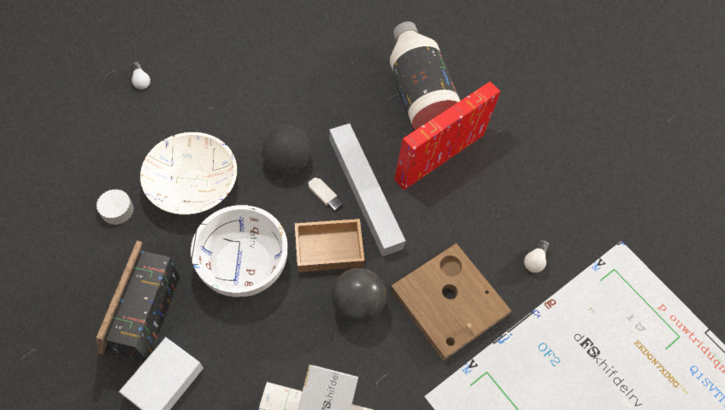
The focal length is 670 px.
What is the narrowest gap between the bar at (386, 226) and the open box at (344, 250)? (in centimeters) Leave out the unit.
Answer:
1.0
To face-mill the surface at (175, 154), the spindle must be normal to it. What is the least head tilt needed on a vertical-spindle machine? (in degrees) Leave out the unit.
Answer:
42
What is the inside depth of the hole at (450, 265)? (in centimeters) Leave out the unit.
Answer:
0.9
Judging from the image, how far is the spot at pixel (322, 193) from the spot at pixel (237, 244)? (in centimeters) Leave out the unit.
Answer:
11.3
